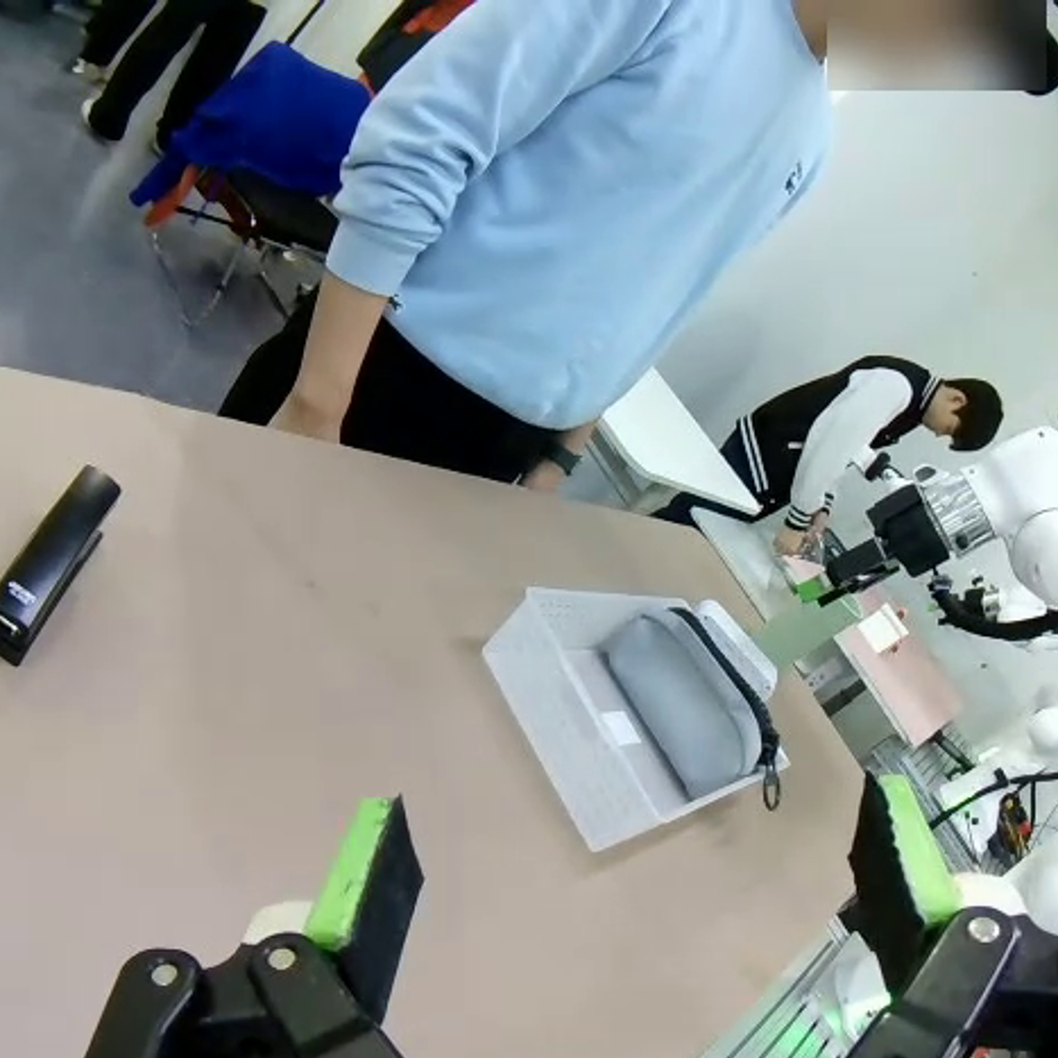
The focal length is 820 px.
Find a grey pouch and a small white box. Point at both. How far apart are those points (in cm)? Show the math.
Grey pouch: at (705, 719), depth: about 75.7 cm
Small white box: at (610, 775), depth: about 59.3 cm
Offset in the image plane: about 9.7 cm
Depth offset = 75.7 - 59.3 = 16.4 cm
Distance = sqrt(offset in the image plane^2 + depth offset^2) = sqrt(9.7^2 + 16.4^2) = 19.1 cm
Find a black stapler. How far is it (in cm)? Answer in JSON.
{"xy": [41, 572], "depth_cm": 35.8}
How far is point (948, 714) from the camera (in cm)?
220.9
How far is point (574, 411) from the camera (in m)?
0.905
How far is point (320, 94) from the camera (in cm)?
185.4
